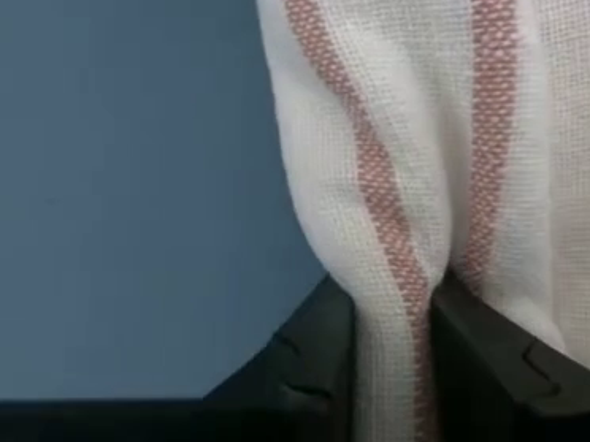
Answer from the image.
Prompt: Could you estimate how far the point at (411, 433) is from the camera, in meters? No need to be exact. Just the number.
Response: 0.09

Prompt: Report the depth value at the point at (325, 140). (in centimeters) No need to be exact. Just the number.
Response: 9

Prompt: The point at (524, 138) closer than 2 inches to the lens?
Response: Nope

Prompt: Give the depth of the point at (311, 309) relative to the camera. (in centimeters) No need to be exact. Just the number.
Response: 8

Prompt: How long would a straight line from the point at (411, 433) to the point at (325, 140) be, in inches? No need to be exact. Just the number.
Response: 2

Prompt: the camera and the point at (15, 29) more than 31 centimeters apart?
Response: Nope

